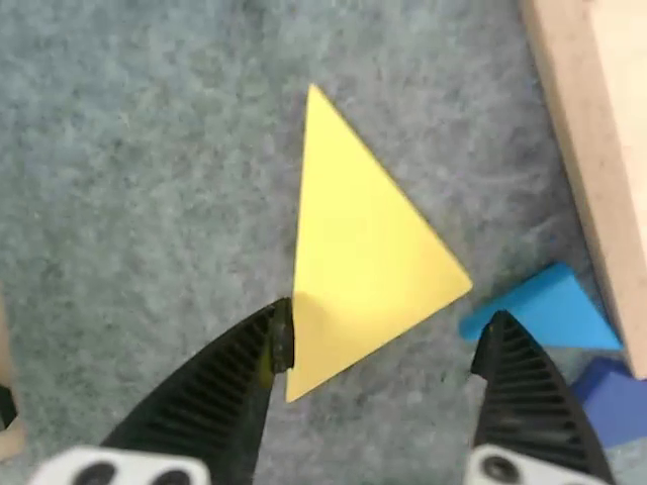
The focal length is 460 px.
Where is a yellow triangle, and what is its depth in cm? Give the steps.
Pixel: (374, 270)
Opposite edges: (297, 243), (451, 254)
Size in the image = √((451 − 297)² + (254 − 243)²) = 154 px
Real size ≈ 4.4 cm
Depth = focal length × real size ÷ size in the image = 460 × 4.4 ÷ 154 = 13.1 cm
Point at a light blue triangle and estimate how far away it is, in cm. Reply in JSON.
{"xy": [551, 305], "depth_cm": 13.1}
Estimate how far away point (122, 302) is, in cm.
13.9
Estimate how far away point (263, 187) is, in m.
0.12
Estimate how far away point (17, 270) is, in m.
0.13
